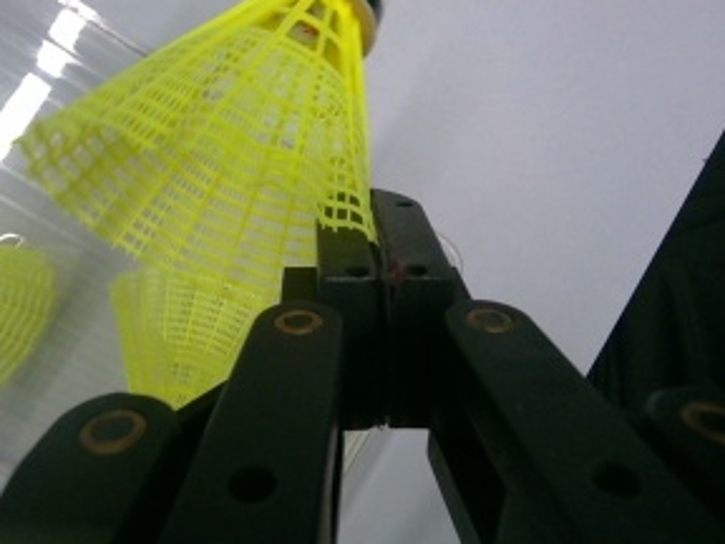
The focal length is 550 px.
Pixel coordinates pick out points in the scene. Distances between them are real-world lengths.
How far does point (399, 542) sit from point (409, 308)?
195mm

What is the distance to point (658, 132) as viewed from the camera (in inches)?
10.37

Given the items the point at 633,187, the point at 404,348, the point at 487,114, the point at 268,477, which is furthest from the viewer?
the point at 633,187

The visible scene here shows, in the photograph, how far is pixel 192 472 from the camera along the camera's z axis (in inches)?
2.08

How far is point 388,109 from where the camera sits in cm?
23.0

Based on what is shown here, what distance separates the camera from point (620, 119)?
258 millimetres

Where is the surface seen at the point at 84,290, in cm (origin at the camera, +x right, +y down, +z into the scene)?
(-10.8, 0.7, 20.4)

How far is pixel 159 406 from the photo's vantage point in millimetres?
62

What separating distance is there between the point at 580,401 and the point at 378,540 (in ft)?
0.677

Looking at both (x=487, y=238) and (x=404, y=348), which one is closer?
(x=404, y=348)

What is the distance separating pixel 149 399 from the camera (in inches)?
2.49

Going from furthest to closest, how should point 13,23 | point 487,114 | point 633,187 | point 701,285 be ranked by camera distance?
point 701,285
point 633,187
point 487,114
point 13,23

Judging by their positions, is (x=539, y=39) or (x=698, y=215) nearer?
(x=539, y=39)

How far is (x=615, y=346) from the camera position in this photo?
0.332 metres

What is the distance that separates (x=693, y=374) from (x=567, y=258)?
0.439ft

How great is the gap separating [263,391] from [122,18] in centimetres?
19.4

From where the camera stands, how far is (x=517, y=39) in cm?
24.3

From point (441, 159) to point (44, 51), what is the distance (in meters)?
0.162

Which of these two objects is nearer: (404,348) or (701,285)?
(404,348)

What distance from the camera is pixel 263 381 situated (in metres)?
0.066

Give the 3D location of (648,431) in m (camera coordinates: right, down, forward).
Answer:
(0.032, 0.018, 0.063)

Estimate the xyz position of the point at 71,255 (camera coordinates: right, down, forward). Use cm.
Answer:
(-11.2, -0.6, 20.3)

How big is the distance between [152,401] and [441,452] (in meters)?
0.045
